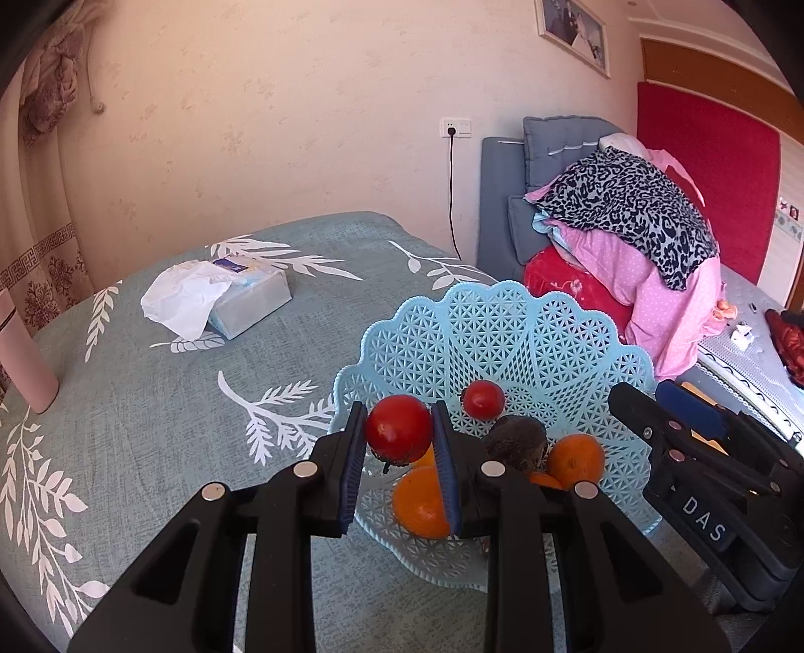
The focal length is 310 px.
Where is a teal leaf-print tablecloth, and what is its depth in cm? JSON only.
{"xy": [151, 412], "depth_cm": 20.6}
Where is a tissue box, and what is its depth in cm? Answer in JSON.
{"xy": [241, 296], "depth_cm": 27.8}
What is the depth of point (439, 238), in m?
1.408
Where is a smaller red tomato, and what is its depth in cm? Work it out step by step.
Location: (484, 400)
Endpoints: (483, 379), (483, 421)
Span in the image = 421 − 379 = 42 px
Physical span ≈ 2.8 cm
Depth = focal length × physical span ÷ span in the image = 310 × 2.8 ÷ 42 = 20.7 cm
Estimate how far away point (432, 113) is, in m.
1.048
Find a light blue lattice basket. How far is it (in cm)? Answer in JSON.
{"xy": [528, 341], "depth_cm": 23.2}
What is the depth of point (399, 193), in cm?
117.5
